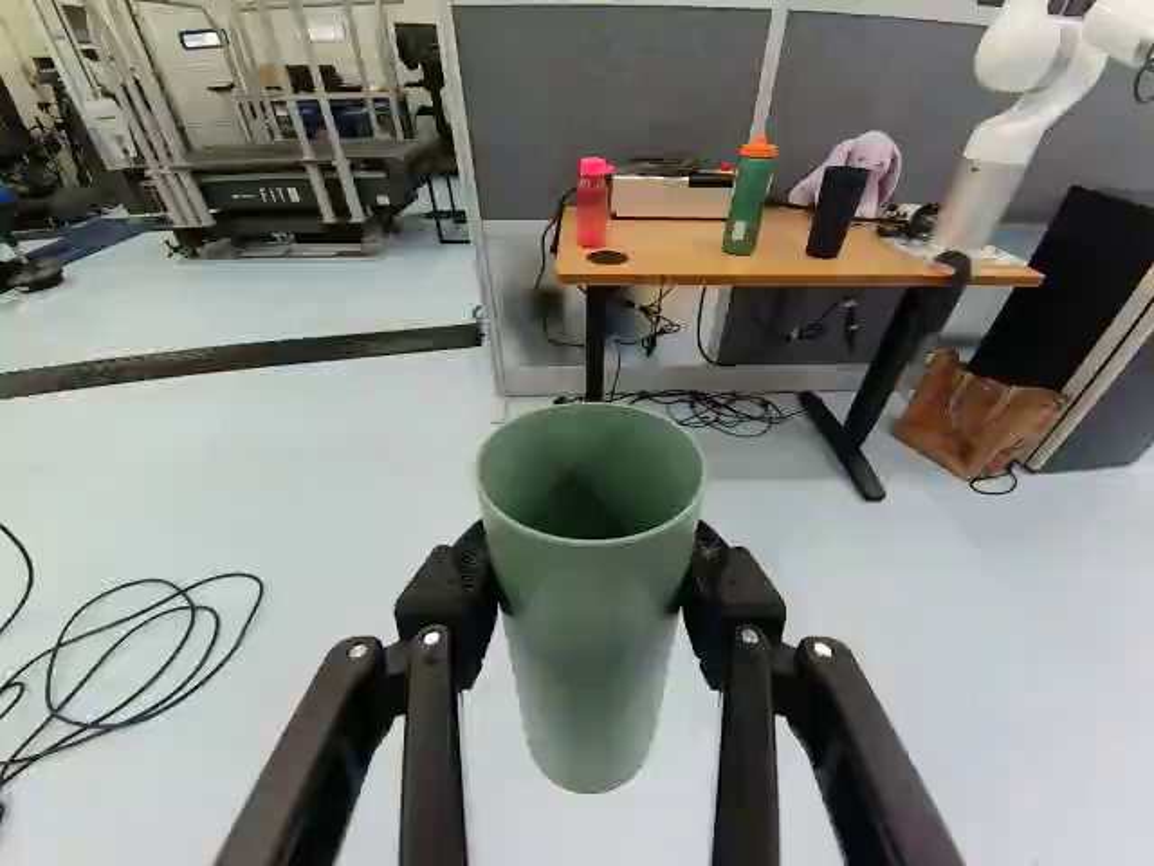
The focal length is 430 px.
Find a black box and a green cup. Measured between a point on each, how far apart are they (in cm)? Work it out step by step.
Black box: pixel (1080, 271), depth ≈ 105.1 cm
Green cup: pixel (594, 632), depth ≈ 13.5 cm
Difference across the image ≈ 134.1 cm
Depth difference = 105.1 - 13.5 = 91.6 cm
Straight-line distance = √(difference across the image² + depth difference²) = √(134.1² + 91.6²) = 162.4 cm
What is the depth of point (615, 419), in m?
0.169
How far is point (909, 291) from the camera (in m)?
1.069
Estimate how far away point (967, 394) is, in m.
1.332
